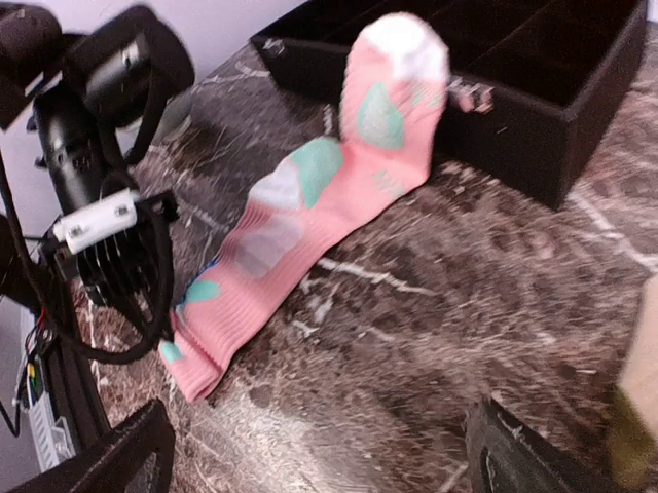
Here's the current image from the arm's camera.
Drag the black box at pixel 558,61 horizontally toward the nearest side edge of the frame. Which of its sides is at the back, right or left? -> Left.
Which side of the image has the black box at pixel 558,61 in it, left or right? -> Right.
